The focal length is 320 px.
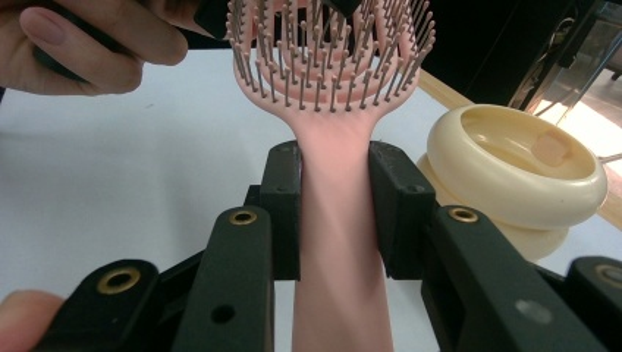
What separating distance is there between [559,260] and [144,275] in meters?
0.31

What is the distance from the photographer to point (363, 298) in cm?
9.0

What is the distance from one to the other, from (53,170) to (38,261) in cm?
8.9

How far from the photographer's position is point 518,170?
0.17 metres

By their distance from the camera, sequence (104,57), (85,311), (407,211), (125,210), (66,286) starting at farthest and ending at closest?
(125,210), (66,286), (104,57), (407,211), (85,311)

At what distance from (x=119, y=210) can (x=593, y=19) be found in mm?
1574

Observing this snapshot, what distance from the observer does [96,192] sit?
24.4cm

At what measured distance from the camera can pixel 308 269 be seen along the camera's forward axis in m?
0.09

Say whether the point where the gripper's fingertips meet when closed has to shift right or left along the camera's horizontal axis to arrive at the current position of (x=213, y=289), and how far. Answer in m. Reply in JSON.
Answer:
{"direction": "left", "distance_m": 0.025}

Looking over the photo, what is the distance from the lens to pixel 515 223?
0.587ft

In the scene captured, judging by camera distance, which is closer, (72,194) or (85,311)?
(85,311)

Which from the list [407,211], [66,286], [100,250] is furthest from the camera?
[100,250]

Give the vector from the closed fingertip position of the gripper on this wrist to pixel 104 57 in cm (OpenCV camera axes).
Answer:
(-10.2, -6.0, 3.2)

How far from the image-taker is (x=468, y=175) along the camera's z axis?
0.587 ft

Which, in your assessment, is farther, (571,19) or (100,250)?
(571,19)

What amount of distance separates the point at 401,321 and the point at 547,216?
10.4 centimetres

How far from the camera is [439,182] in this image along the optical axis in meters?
0.20

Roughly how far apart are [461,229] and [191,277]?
6.1 cm

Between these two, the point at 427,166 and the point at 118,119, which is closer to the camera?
the point at 427,166

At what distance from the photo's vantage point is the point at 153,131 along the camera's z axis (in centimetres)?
31.0

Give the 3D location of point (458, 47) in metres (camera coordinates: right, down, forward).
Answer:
(0.595, -0.516, 1.275)

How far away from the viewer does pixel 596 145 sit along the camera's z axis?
187.8cm

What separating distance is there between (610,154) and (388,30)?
2.41 meters

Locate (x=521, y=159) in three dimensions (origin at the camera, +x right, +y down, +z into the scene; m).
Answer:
(0.158, -0.013, 0.237)

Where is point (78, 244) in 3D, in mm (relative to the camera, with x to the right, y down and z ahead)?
(-154, 46, 211)

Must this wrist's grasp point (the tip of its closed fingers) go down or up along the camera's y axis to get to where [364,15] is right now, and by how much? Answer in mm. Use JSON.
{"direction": "up", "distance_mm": 65}

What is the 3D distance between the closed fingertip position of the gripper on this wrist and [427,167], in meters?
0.13
